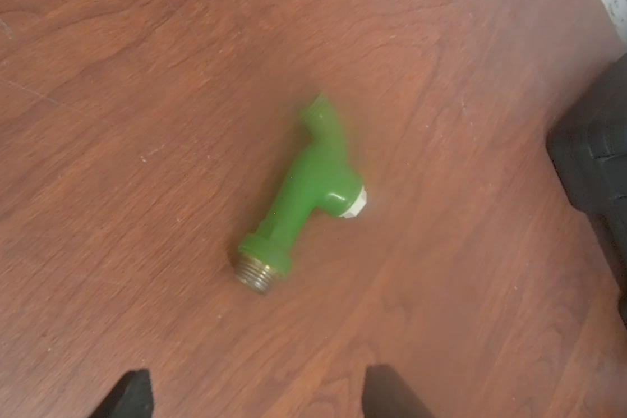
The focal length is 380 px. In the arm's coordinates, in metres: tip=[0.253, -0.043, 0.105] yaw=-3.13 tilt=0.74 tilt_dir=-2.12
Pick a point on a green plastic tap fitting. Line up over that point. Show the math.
Green plastic tap fitting: at (323, 182)
Going straight down, the gripper lands at: (174, 302)
Offset right in the picture ≈ 0.071 m
Offset up in the picture ≈ 0.055 m
Picture right, in the arm's axes = (cos(yaw), sin(yaw)) = (cos(-3.13), sin(-3.13)) = (-1.000, -0.012)
Picture up, in the arm's axes = (-sin(yaw), cos(yaw)) = (0.012, -1.000)
Move = offset right * picture right + offset up * picture up = 0.071 * (-1.000, -0.012) + 0.055 * (0.012, -1.000) = (-0.070, -0.056) m
Target = tip + move = (0.253, -0.043) + (-0.070, -0.056) = (0.183, -0.099) m
Length of the move = sqrt((-0.070)^2 + (-0.056)^2) = 0.090 m
Lined up before the move (within 0.02 m)? 0.090 >= 0.02, so no
